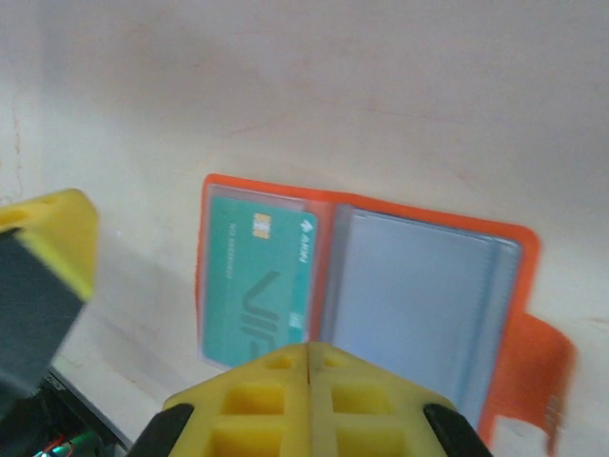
Estimate, in the real 3D scene, the distance from the strap seen at (533,367) to the spot at pixel (583,341).
About 18 mm.
Who's farther from the camera here, the strap seen at (533,367) or the spot at pixel (128,338)?
The spot at pixel (128,338), by depth.
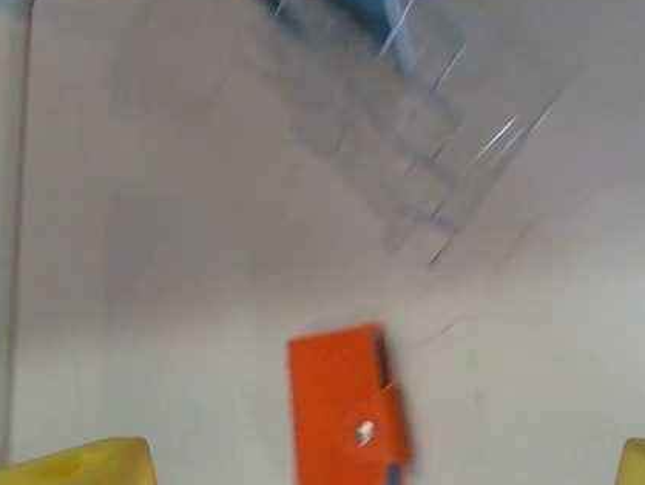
Estimate, in the real 3D scene, the distance from the spot at pixel (150,291) to the spot at pixel (485,329).
About 323 mm.
Who's farther from the camera here, the spot at pixel (144,229) or the spot at pixel (243,138)?
The spot at pixel (144,229), by depth.
